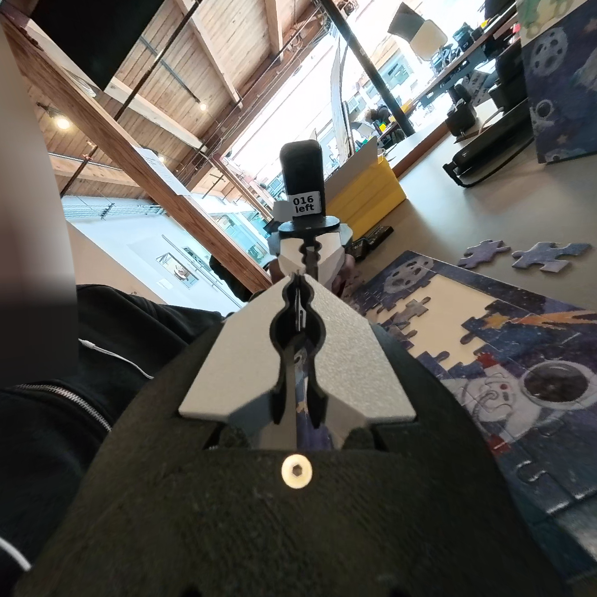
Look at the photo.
the puzzle box seen at 562,80 depth estimate (m)	0.22
the yellow box seen at 364,190 depth estimate (m)	0.51
point 166,152 depth estimate (m)	4.76
